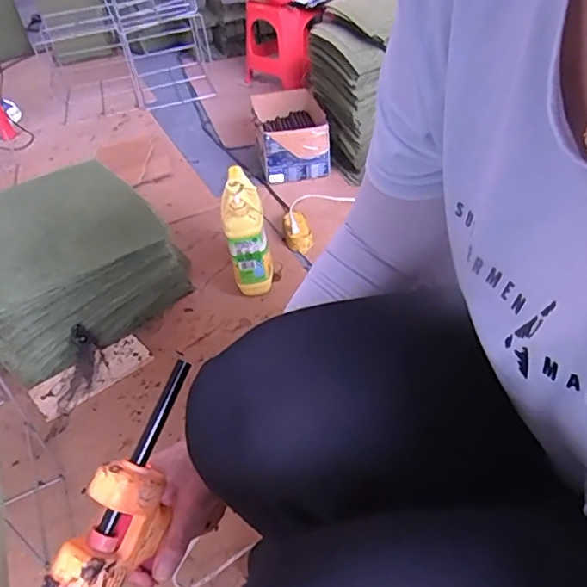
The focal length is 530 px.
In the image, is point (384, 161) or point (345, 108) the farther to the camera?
point (345, 108)

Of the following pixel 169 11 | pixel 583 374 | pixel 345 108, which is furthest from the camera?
pixel 169 11

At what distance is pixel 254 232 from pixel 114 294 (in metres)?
0.273

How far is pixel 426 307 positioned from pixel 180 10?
2002 millimetres

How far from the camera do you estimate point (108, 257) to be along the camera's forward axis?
0.897m

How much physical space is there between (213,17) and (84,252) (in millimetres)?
1694

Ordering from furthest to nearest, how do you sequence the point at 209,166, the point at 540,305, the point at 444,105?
the point at 209,166 > the point at 444,105 > the point at 540,305

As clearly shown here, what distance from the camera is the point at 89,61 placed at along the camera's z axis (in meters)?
2.199

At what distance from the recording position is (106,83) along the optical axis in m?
2.068

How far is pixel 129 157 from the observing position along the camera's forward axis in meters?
1.549

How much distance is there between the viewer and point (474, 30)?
0.906 ft

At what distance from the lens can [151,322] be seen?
1.019m

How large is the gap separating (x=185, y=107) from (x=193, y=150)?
379 mm

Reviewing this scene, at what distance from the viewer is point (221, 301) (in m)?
1.060

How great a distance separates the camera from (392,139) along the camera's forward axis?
14.49 inches

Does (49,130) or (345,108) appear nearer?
(345,108)

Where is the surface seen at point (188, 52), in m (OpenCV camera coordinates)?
(-0.453, -1.035, 2.297)

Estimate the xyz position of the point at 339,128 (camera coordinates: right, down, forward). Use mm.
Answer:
(116, -414, 1340)

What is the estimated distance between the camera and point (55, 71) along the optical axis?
2.063 metres

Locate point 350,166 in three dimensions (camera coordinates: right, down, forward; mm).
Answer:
(148, -329, 1382)

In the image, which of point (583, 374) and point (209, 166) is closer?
point (583, 374)

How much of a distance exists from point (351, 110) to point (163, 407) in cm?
103.7

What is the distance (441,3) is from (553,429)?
0.761ft
